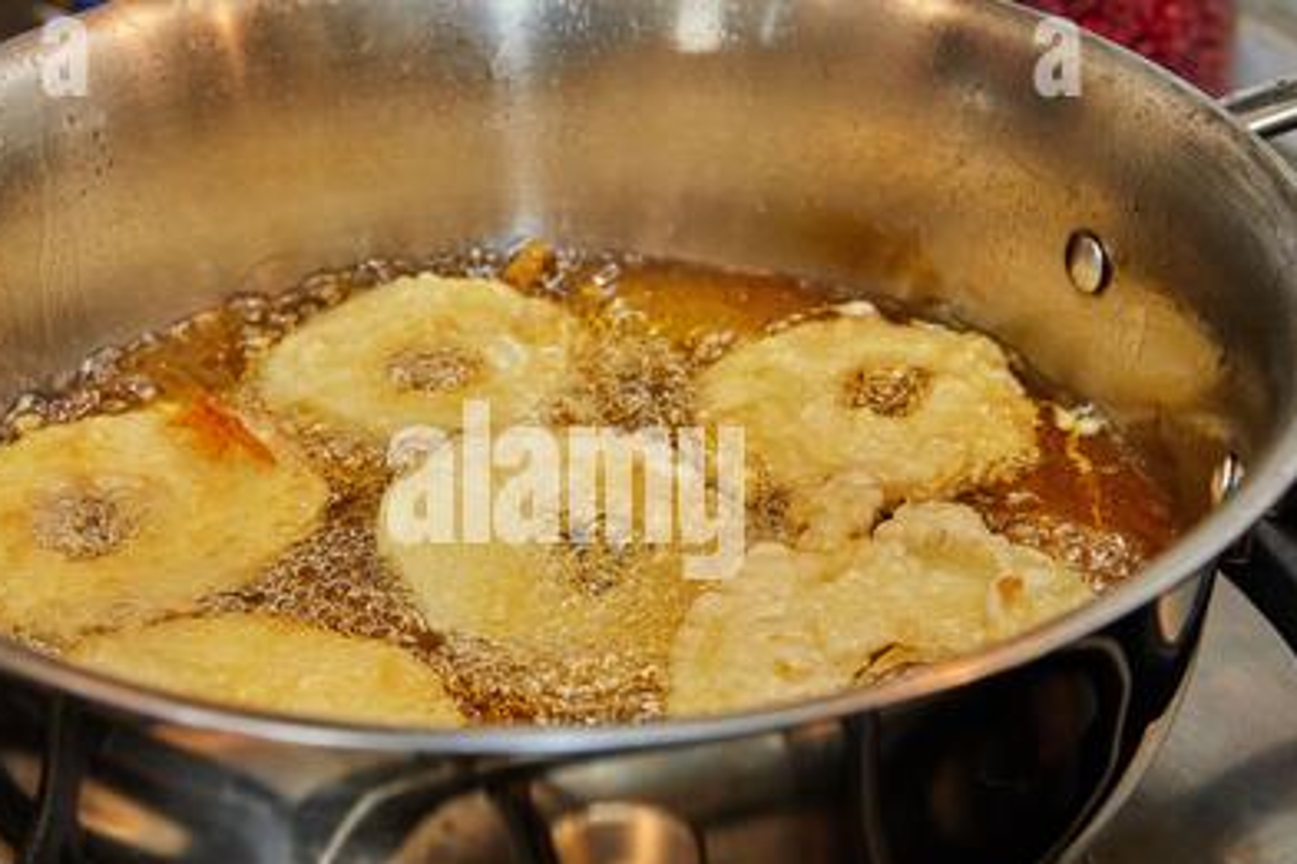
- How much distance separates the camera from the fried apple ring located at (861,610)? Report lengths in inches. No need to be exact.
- around 22in
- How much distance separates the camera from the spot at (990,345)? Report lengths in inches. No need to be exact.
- around 26in
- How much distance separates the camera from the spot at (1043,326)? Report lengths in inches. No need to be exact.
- around 26in
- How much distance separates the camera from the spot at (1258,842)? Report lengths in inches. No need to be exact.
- around 24in
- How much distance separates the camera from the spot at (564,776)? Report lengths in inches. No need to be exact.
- around 18in
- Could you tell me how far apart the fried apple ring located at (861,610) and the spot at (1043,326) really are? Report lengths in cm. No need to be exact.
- around 13cm
